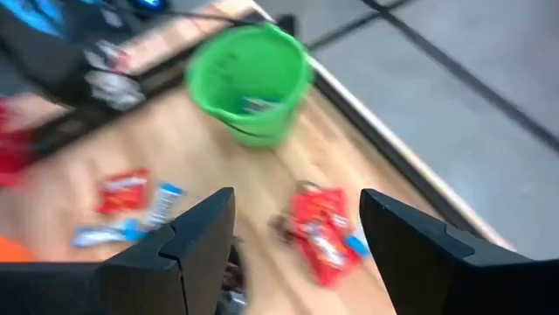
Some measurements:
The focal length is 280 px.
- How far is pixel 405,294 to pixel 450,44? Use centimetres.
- 201.9 cm.
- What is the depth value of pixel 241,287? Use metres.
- 0.383 m.
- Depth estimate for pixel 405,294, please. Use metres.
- 0.077 m.
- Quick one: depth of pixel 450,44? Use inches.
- 66.4 in.
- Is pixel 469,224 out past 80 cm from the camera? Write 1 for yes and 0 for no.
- 0
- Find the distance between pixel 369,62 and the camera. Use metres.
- 1.664 m.
